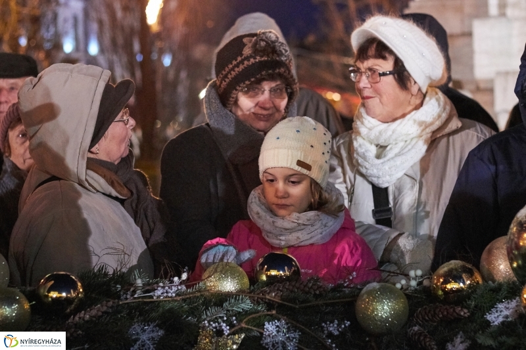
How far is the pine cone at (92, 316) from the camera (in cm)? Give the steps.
Opposite edges: (64, 326), (119, 301)
Real size ≈ 19.1 cm
Size in the image = √((119 - 64)² + (326 - 301)²) = 60 px
Focal length ≈ 740 px
Distance = focal length · real size / size in the image = 740 · 19.1 / 60 = 235.6 cm
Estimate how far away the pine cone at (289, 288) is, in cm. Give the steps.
Opposite edges: (256, 293), (327, 284)
Real size ≈ 25.4 cm
Size in the image = √((327 - 256)² + (293 - 284)²) = 72 px
Distance = focal length · real size / size in the image = 740 · 25.4 / 72 = 261.1 cm
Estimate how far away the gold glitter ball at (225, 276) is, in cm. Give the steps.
Opposite edges: (201, 277), (248, 277)
Real size ≈ 17.0 cm
Size in the image = 248 - 201 = 47 px
Distance = focal length · real size / size in the image = 740 · 17.0 / 47 = 267.7 cm
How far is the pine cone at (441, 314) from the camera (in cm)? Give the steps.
Opposite edges: (413, 320), (467, 309)
Real size ≈ 18.6 cm
Size in the image = √((467 - 413)² + (320 - 309)²) = 55 px
Distance = focal length · real size / size in the image = 740 · 18.6 / 55 = 250.3 cm
